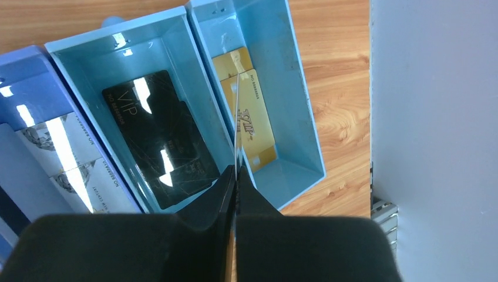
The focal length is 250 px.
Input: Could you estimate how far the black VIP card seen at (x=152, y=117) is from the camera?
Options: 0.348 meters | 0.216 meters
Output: 0.216 meters
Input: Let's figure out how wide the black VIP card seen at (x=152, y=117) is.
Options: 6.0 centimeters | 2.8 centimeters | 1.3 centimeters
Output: 6.0 centimeters
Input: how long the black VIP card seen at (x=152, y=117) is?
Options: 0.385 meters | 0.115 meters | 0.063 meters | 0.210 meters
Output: 0.115 meters
